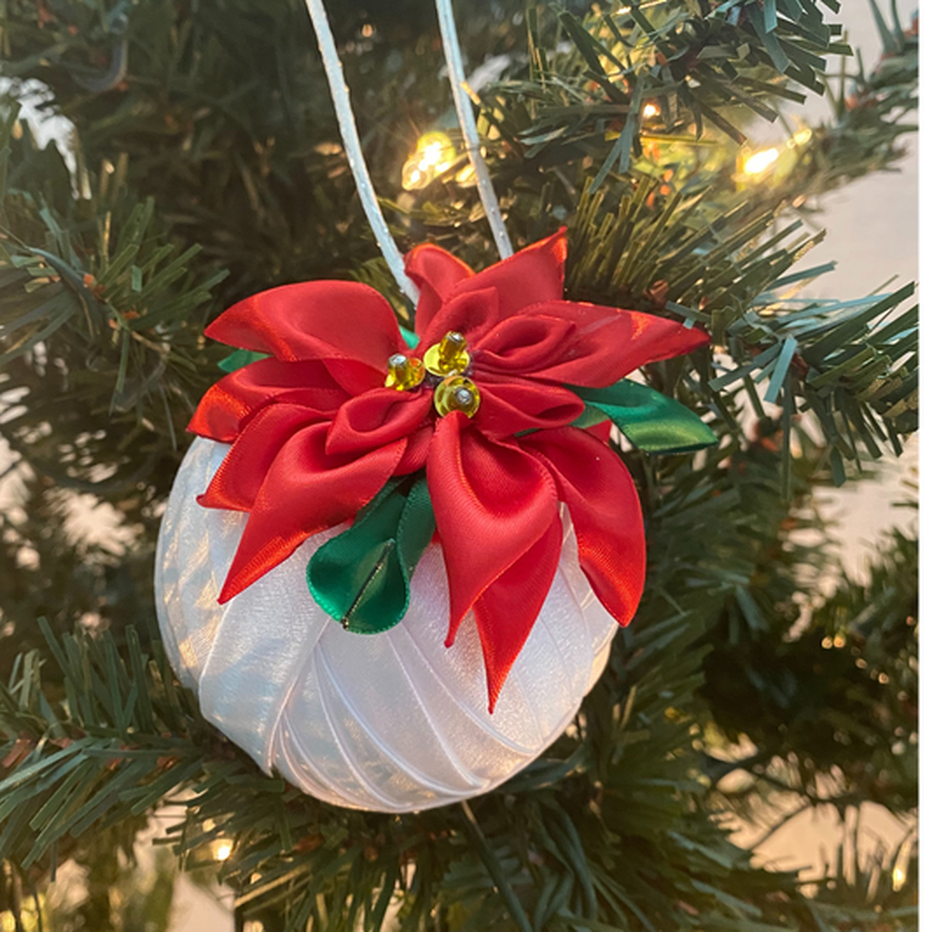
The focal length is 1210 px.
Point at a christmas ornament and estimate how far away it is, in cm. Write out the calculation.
Pixel: (415, 523)
Edges: (268, 770), (562, 235)
Apparent size = √((562 - 268)² + (770 - 235)²) = 610 px
Real size ≈ 10.2 cm
Distance = focal length · real size / apparent size = 1210 · 10.2 / 610 = 20.2 cm
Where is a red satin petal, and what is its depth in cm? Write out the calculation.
Pixel: (483, 507)
Edges: (452, 644), (467, 418)
Apparent size = √((467 - 452)² + (644 - 418)²) = 226 px
Real size ≈ 3.6 cm
Distance = focal length · real size / apparent size = 1210 · 3.6 / 226 = 19.3 cm
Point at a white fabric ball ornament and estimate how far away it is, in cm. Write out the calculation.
Pixel: (362, 681)
Edges: (159, 607), (562, 730)
Apparent size = √((562 - 159)² + (730 - 607)²) = 421 px
Real size ≈ 7.1 cm
Distance = focal length · real size / apparent size = 1210 · 7.1 / 421 = 20.4 cm
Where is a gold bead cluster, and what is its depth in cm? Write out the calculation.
Pixel: (439, 375)
Edges: (390, 359), (481, 397)
Apparent size = √((481 - 390)² + (397 - 359)²) = 99 px
Real size ≈ 1.7 cm
Distance = focal length · real size / apparent size = 1210 · 1.7 / 99 = 20.8 cm
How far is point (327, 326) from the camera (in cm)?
20.9
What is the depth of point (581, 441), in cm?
20.6
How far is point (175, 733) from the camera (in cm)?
22.6
